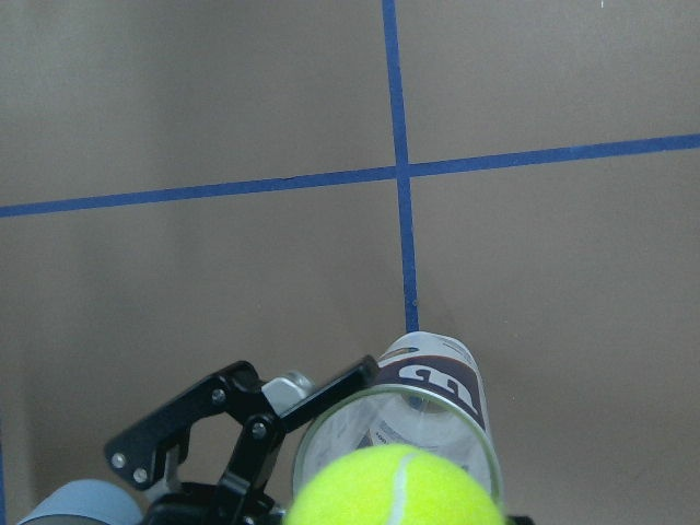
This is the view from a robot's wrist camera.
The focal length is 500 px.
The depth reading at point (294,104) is 41.4 centimeters.
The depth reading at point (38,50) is 46.3 centimeters.
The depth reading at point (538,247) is 37.6 centimeters.
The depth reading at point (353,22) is 40.3 centimeters.
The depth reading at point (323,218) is 41.0 centimeters.
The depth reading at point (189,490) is 18.6 centimeters.
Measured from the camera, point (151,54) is 43.9 centimeters away.
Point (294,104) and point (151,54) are 14.0 centimeters apart.
